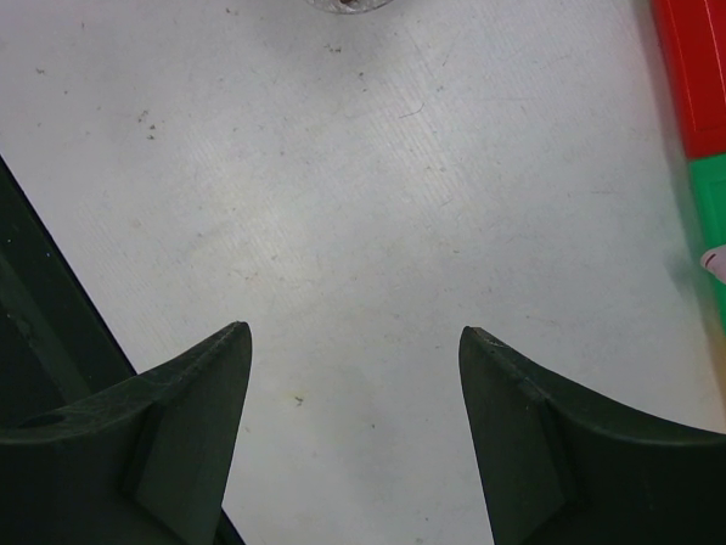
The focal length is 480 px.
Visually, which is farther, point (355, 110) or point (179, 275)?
point (179, 275)

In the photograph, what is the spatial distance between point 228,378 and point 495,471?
0.070 meters

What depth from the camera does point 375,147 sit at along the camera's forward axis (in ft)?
1.136

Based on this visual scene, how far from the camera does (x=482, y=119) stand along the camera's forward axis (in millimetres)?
337

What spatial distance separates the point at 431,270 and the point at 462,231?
36mm

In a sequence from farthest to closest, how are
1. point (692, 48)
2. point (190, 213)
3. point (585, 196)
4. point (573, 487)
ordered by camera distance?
point (190, 213)
point (585, 196)
point (692, 48)
point (573, 487)

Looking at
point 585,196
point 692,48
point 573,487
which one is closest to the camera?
point 573,487

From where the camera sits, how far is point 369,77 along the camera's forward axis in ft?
1.119

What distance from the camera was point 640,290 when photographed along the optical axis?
33.9 centimetres

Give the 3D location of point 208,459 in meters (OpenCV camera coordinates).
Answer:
(-0.036, 0.043, 0.110)

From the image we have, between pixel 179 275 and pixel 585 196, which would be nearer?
pixel 585 196

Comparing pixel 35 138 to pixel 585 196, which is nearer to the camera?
pixel 585 196

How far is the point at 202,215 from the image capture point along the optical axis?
1.195 feet

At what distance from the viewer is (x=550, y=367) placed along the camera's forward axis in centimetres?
35.2

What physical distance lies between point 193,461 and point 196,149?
0.997ft

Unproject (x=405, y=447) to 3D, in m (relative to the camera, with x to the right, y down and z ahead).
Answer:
(0.033, 0.135, 0.370)

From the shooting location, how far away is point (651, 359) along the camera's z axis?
344 millimetres

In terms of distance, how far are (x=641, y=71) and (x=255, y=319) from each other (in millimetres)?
325

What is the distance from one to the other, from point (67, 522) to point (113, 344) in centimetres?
36.5

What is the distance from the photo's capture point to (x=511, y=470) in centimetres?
9.9

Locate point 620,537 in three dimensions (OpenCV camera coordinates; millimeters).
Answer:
(34, 35, 62)

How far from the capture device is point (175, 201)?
14.38 inches

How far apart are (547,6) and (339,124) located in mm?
162
